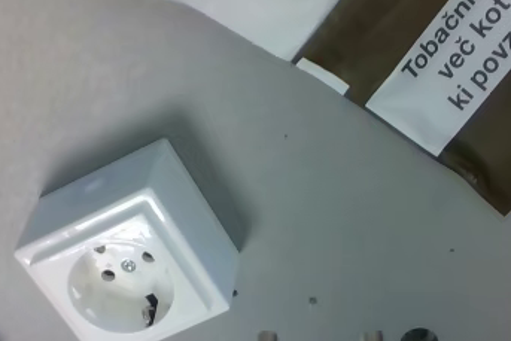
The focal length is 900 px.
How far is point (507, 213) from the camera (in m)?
0.364
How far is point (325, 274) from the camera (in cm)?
40.6
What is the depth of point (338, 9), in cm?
34.5
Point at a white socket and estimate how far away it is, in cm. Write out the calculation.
Pixel: (128, 252)
Edges: (47, 296), (213, 215)
Size in the image = sqrt((213 - 47)^2 + (296 - 215)^2) = 185 px
Actual size: about 7.5 cm
Depth = focal length * actual size / size in the image = 900 * 7.5 / 185 = 36.5 cm
